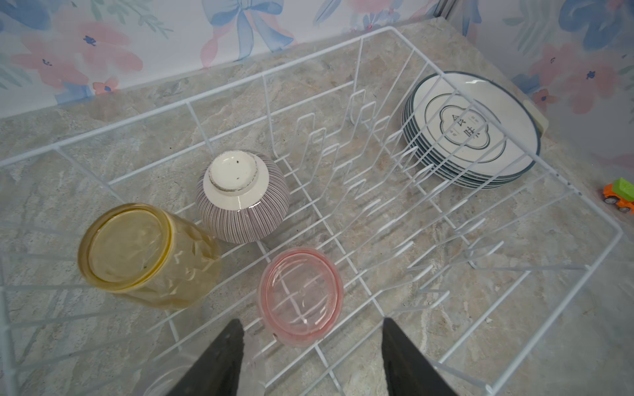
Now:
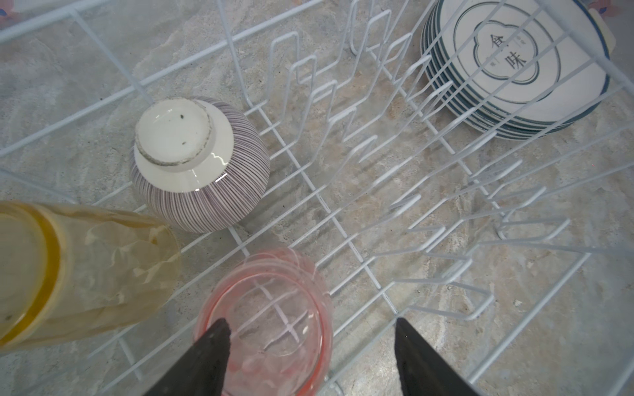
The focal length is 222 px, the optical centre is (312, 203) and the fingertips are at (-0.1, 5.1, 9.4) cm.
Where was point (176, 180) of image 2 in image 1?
[230, 202]
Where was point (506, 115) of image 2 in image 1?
[462, 169]
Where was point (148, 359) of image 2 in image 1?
[188, 338]
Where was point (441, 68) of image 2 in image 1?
[415, 136]
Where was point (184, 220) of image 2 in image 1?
[230, 231]
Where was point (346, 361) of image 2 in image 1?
[344, 359]
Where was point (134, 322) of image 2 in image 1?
[183, 306]
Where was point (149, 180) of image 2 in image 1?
[211, 201]
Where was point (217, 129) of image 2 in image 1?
[259, 170]
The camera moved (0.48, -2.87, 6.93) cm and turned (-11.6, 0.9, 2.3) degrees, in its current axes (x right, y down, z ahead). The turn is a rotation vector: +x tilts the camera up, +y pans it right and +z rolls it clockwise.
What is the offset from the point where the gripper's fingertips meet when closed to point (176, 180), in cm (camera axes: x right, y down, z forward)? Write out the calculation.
Same point in image 1: (230, 202)
Lens distortion: small
With the camera's turn undone = (230, 202) rotated by (11.6, -0.9, -2.3) degrees = (223, 160)
Disparity in x = 223 − 176 = 47 px
Pixels from centre = 223 − 312 = -89 px
Depth = (focal length × move right − pixels from centre × move ahead) ÷ disparity = (222 × 0.48 − (-89) × 6.93) ÷ 47 = (106.56 − (-616.77)) ÷ 47 = 723.33 ÷ 47 = 15.4 cm
Right of the camera = (x − centre x) × depth ÷ focal length = (176 − 312) × 15.4 ÷ 222 = -9.4 cm
Down from the camera = (y − centre y) × depth ÷ focal length = (180 − 203) × 15.4 ÷ 222 = -1.6 cm
From the fingertips = (right, down, depth) − fingertips = (-9.4, -1.6, 15.4) − (-0.1, 5.1, 9.4) = (-9.3, -6.7, 6.0) cm
Would closing now pinch that exact spot? no
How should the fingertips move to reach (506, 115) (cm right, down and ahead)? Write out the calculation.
Same point in image 1: (462, 169)
Lens distortion: small
With the camera's turn undone = (462, 169) rotated by (11.6, -0.9, -2.3) degrees = (463, 115)
Disparity in x = 463 − 506 = -43 px
Pixels from centre = 463 − 312 = 151 px
Depth = (focal length × move right − pixels from centre × move ahead) ÷ disparity = (222 × 0.48 − 151 × 6.93) ÷ (-43) = (106.56 − 1046.43) ÷ (-43) = -939.87 ÷ (-43) = 21.9 cm
Right of the camera ≈ 19.2 cm
Down from the camera ≈ -8.2 cm
From the fingertips = (right, down, depth) − fingertips = (19.2, -8.2, 21.9) − (-0.1, 5.1, 9.4) = (19.3, -13.3, 12.5) cm
Would closing now pinch that exact spot? no
